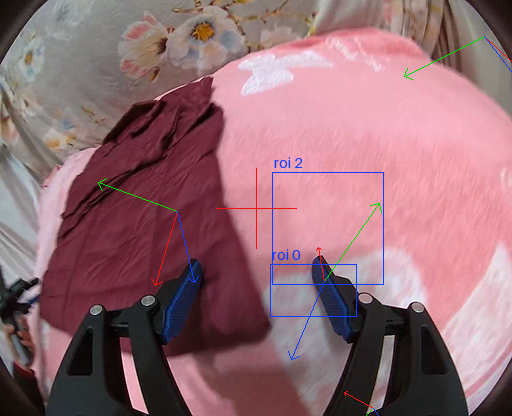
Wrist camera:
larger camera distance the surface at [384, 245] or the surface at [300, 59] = surface at [300, 59]
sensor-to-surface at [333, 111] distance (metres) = 0.22
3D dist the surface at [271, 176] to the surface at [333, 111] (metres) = 0.13
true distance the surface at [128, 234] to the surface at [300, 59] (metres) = 0.52
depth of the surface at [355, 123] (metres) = 0.19
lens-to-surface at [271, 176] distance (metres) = 0.18
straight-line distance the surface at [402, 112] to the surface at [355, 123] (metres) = 0.08
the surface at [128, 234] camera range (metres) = 0.20
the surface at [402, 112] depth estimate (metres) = 0.18
